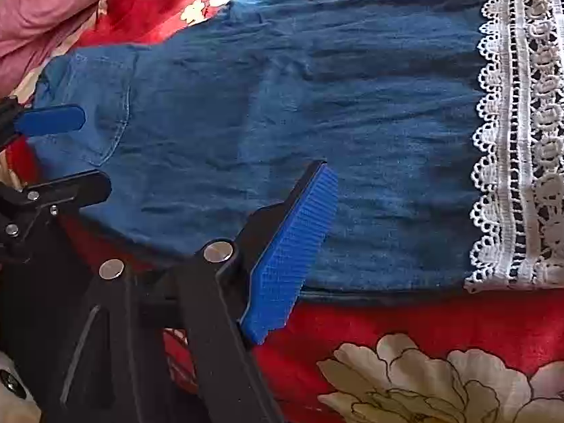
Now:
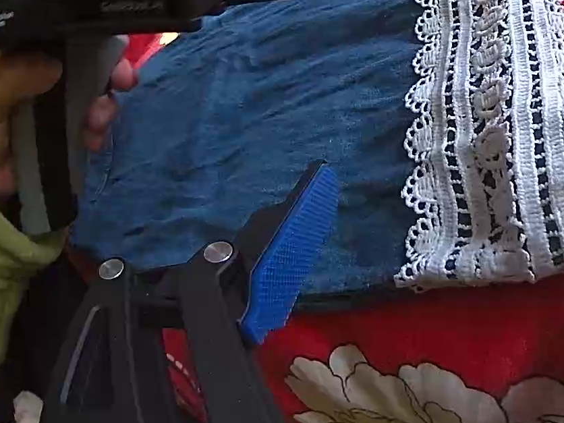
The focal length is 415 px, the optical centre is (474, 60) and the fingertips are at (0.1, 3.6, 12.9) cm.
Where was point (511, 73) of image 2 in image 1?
out of view
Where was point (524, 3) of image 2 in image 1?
out of view
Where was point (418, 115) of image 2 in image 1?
[485, 154]
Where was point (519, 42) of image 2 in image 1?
out of view
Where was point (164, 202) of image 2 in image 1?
[200, 188]
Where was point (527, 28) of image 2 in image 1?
out of view
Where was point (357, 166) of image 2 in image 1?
[423, 187]
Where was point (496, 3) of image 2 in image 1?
[552, 72]
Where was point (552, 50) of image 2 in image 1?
out of view
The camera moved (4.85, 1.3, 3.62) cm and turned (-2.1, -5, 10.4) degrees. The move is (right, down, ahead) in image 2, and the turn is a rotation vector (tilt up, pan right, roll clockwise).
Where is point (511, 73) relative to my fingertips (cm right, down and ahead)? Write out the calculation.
Match in image 1: out of view, so can't triangulate
Depth by eye ≈ 13.9 cm
Right of the camera = (x - centre x) * depth / focal length = (511 - 474) * 13.9 / 415 = 1.2 cm
Down from the camera = (y - centre y) * depth / focal length = (73 - 60) * 13.9 / 415 = 0.4 cm
From the fingertips = (right, down, depth) - fingertips = (1.2, 0.4, 13.9) - (0.1, 3.6, 12.9) = (1.1, -3.2, 1.0) cm
Between the fingers? no
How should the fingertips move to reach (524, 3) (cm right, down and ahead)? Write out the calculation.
Match in image 1: out of view, so can't triangulate
Depth by eye ≈ 16.2 cm
Right of the camera = (x - centre x) * depth / focal length = (524 - 474) * 16.2 / 415 = 2.0 cm
Down from the camera = (y - centre y) * depth / focal length = (3 - 60) * 16.2 / 415 = -2.2 cm
From the fingertips = (right, down, depth) - fingertips = (2.0, -2.2, 16.2) - (0.1, 3.6, 12.9) = (1.9, -5.8, 3.3) cm
Between the fingers? no
